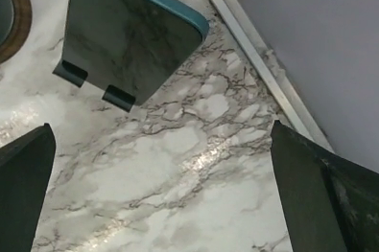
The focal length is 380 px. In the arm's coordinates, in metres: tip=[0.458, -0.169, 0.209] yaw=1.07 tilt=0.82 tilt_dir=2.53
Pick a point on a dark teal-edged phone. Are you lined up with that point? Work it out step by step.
Dark teal-edged phone: at (131, 34)
Spot straight below the gripper: (146, 100)
Offset right in the image: about -0.010 m
Offset up in the image: about 0.043 m
Image right, in the arm's axes = (cos(yaw), sin(yaw)) = (cos(1.07), sin(1.07)) = (0.480, 0.877)
Image up, in the arm's axes = (-sin(yaw), cos(yaw)) = (-0.877, 0.480)
Move = offset right * image right + offset up * image up = -0.010 * (0.480, 0.877) + 0.043 * (-0.877, 0.480) = (-0.043, 0.012) m
Target = tip + move = (0.458, -0.169) + (-0.043, 0.012) = (0.415, -0.157) m
Length of the move = sqrt((-0.043)^2 + 0.012^2) = 0.045 m
Lined up (within 0.02 m)? 0.045 >= 0.02, so no
